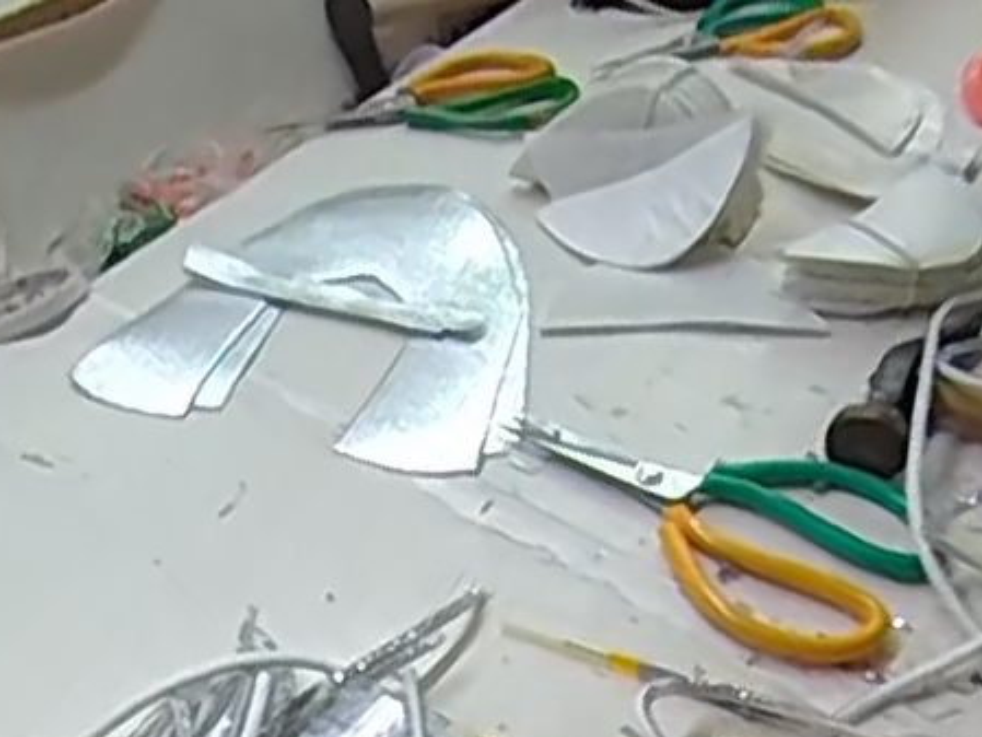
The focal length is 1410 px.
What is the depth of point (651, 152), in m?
0.72
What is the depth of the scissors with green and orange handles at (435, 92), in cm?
87.1
